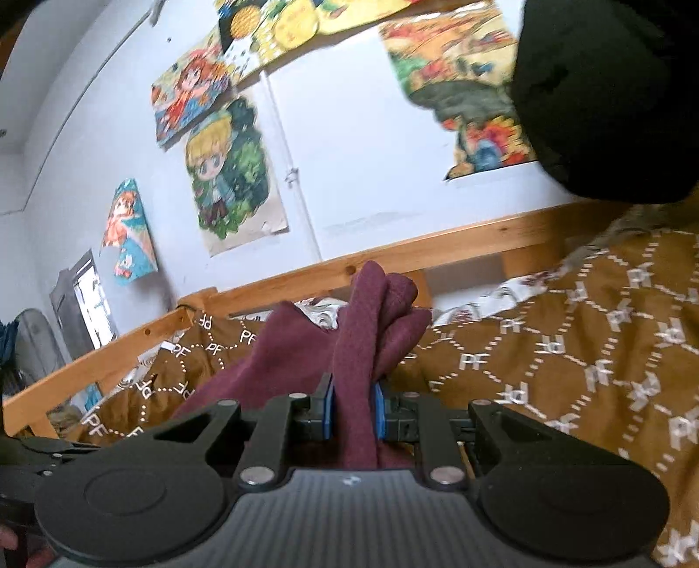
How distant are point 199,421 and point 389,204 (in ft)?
1.892

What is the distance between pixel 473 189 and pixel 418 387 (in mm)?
375

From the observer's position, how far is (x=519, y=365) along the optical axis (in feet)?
1.061

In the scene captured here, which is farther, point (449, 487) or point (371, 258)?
point (371, 258)

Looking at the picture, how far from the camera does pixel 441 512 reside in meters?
0.045

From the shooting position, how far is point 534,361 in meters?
0.315

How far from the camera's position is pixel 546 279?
0.432 m

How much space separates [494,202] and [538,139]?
256 mm

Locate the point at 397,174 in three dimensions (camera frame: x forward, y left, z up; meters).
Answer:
(0.575, -0.084, 0.241)

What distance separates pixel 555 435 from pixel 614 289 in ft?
1.081

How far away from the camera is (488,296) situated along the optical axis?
1.600ft

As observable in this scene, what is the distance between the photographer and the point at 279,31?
1.708 feet

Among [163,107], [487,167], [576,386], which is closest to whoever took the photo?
[576,386]

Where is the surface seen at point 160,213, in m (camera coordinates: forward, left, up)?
(0.801, 0.560, 0.260)

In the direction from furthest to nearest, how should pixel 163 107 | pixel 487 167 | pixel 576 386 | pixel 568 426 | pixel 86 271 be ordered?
pixel 86 271, pixel 163 107, pixel 487 167, pixel 576 386, pixel 568 426

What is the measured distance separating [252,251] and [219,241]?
107mm

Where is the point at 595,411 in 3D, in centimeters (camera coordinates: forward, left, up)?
(22.5, -22.4, -10.0)

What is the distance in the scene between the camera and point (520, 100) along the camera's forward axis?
0.272m

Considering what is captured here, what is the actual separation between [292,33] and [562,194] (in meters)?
0.644

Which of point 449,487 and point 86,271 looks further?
point 86,271

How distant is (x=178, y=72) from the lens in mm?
644

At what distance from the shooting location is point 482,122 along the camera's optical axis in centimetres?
49.1

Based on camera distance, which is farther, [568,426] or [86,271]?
[86,271]
